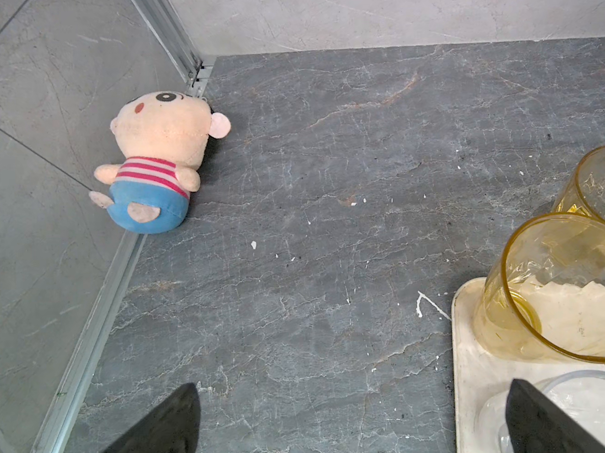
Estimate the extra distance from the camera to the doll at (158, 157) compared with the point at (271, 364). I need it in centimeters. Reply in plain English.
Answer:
The offset in depth of the doll at (158, 157) relative to the point at (271, 364) is 7.5 centimeters.
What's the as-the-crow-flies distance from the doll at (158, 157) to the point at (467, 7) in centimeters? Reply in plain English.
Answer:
The Euclidean distance from the doll at (158, 157) to the point at (467, 7) measures 46.6 centimeters.
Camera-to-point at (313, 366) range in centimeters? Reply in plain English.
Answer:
The depth of the point at (313, 366) is 31.1 centimeters.
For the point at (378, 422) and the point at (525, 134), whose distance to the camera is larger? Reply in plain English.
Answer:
For the point at (378, 422) versus the point at (525, 134), the deeper object is the point at (525, 134).
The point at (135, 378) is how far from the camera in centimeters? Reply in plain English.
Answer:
The distance between the lens and the point at (135, 378) is 36.1 centimeters.
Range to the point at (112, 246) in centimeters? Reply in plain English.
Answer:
The distance between the lens and the point at (112, 246) is 49.8 centimeters.
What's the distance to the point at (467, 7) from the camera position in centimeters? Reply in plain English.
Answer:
In camera coordinates, the point at (467, 7) has a depth of 42.0 centimeters.
